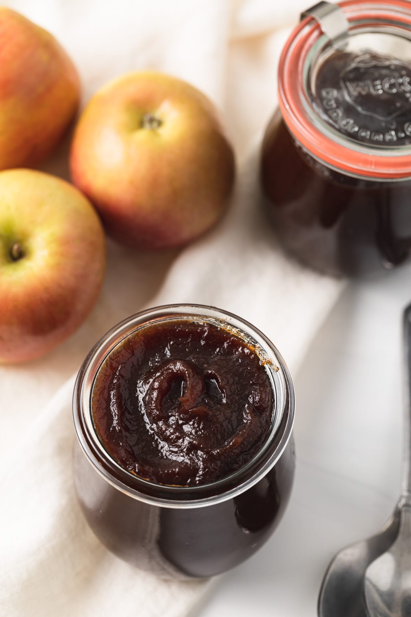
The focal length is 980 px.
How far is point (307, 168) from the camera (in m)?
0.420
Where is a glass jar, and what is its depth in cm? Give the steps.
Position in the image: (184, 510)
Edges: (171, 577), (206, 306)
Size in pixels = √((206 − 171)² + (577 − 306)²) = 273 px
True size ≈ 9.6 cm
Distance from the camera = focal length × true size ÷ size in pixels = 980 × 9.6 ÷ 273 = 34.5 cm
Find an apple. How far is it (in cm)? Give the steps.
Position in the image: (153, 160)
Edges: (119, 79), (186, 242)
Size in pixels = √((186 − 119)² + (242 − 79)²) = 176 px
True size ≈ 8.0 cm
Distance from the camera = focal length × true size ÷ size in pixels = 980 × 8.0 ÷ 176 = 44.5 cm
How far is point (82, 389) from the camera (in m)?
0.339
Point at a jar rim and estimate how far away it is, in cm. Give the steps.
Position in the image: (200, 491)
Edges: (74, 415), (293, 411)
Size in pixels = √((293 − 74)² + (415 − 411)²) = 219 px
True size ≈ 7.4 cm
Distance from the camera = focal length × true size ÷ size in pixels = 980 × 7.4 ÷ 219 = 33.1 cm
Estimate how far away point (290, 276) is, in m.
0.465
